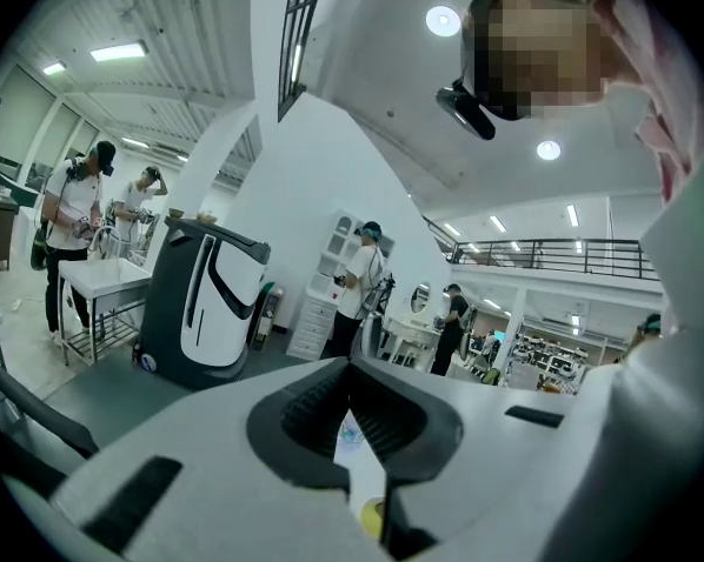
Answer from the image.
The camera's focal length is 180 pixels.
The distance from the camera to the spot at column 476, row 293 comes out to 5.70 meters.
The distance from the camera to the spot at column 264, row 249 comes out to 1.08 meters.
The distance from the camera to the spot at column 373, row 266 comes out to 1.46 meters.
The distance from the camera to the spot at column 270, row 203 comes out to 2.01 meters.
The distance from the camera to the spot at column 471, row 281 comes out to 4.61 meters.
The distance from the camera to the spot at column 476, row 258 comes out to 5.41 meters.
